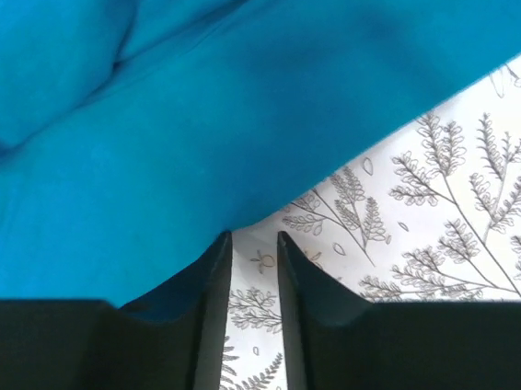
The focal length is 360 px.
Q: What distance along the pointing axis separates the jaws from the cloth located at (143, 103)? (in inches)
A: About 1.4 inches, forward only.
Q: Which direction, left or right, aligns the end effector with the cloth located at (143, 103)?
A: That's left.
